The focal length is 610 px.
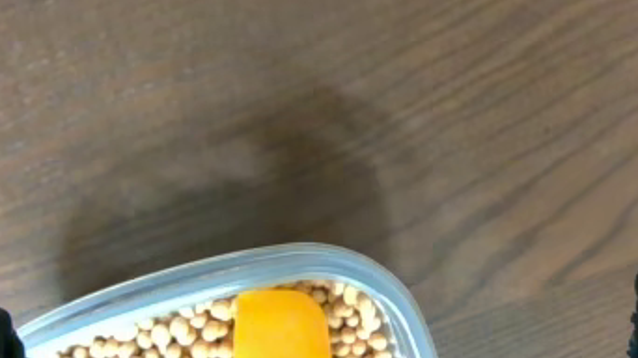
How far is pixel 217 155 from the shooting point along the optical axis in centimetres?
27.0

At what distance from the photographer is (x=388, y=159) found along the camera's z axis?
280mm

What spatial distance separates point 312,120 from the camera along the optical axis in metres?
0.27

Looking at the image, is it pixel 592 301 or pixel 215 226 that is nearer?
pixel 215 226

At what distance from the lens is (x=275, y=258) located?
0.21 m

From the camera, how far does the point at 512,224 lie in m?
0.29

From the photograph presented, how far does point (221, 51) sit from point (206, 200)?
0.220 feet

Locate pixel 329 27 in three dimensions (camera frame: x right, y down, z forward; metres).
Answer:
(0.005, -0.069, 0.270)

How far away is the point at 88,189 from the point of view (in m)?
0.27

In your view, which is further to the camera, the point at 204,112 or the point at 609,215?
the point at 609,215

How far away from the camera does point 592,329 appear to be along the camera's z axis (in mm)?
301

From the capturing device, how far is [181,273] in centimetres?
20.8

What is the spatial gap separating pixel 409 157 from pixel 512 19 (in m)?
0.08

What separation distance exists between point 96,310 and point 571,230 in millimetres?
216

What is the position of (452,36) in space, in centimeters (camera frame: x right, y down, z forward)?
(6.2, -6.6, 27.8)

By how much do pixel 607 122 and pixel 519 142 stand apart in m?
0.04

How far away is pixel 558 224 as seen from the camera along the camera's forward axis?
293 millimetres

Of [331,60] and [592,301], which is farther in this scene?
[592,301]

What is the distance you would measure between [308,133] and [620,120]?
0.496 ft

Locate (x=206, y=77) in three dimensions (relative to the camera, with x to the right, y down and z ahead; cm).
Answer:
(-5.0, -4.5, 26.6)

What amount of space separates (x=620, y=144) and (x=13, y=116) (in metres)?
0.28
